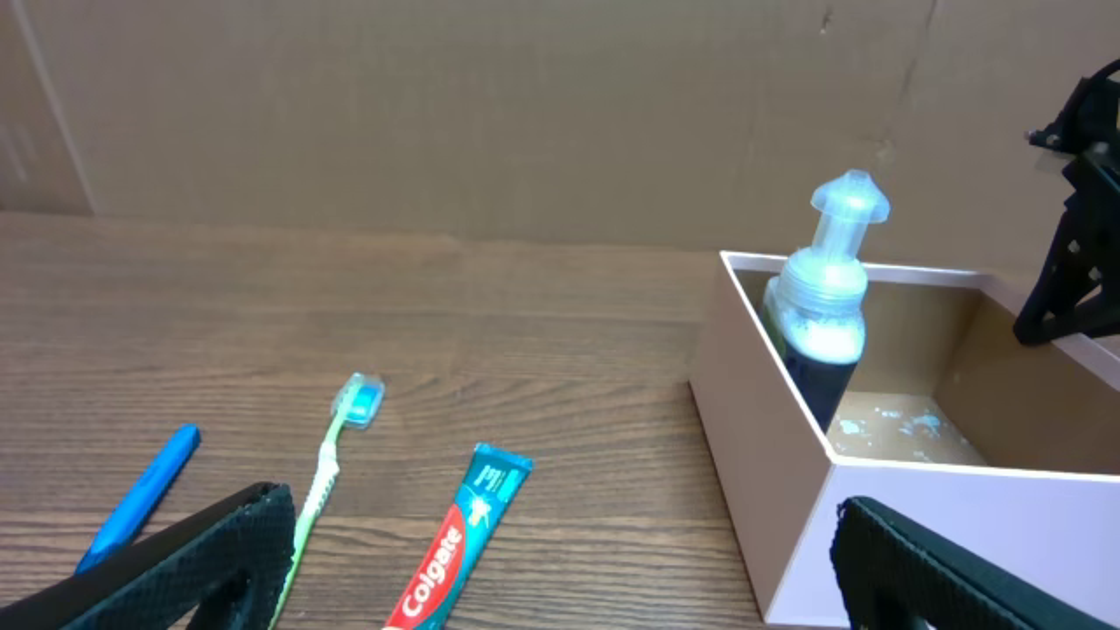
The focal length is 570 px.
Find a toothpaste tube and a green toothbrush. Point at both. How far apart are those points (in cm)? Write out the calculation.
Toothpaste tube: at (499, 469), depth ≈ 31.5 cm
Green toothbrush: at (359, 396), depth ≈ 35.8 cm
Gap across the image ≈ 9.9 cm
Depth gap = 35.8 - 31.5 = 4.3 cm
Distance = √(gap across the image² + depth gap²) = √(9.9² + 4.3²) = 10.8 cm
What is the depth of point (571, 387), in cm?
40.0
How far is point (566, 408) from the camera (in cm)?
37.8
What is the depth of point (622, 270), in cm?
56.8
